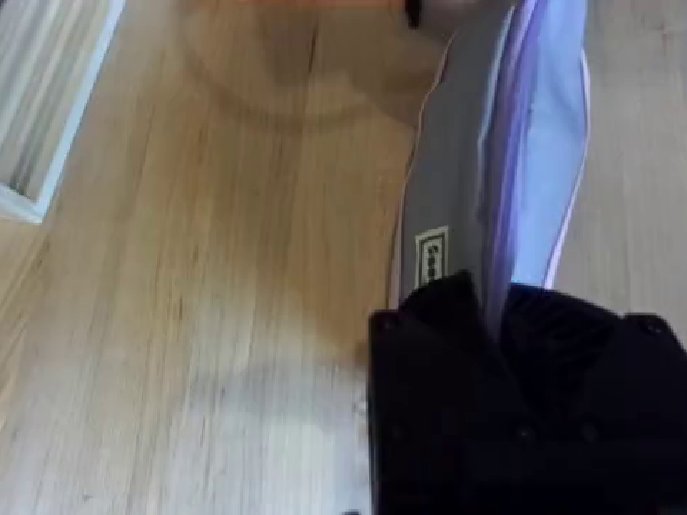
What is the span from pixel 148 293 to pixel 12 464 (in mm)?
108

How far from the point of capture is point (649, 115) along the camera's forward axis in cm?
29.9

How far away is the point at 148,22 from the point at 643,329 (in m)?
0.34

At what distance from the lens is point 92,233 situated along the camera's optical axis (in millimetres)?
305

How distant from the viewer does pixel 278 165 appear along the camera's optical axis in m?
0.31

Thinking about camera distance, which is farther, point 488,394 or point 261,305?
point 261,305

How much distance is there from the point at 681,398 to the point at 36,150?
1.096 ft

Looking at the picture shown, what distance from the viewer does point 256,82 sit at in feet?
1.07

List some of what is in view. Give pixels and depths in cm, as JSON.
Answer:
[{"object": "pouch", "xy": [505, 143], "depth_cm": 16.0}]

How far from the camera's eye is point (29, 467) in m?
0.27

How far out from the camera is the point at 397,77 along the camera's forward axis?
1.045ft

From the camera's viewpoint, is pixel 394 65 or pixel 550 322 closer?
pixel 550 322

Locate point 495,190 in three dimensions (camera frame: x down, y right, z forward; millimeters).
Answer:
(-20, 47, 159)

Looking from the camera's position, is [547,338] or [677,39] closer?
[547,338]

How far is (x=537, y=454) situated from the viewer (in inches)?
3.60

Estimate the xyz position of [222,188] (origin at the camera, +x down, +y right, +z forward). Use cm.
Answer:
(-4.1, -7.0, 30.7)

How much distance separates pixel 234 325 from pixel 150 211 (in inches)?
3.38

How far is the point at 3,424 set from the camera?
10.96 inches
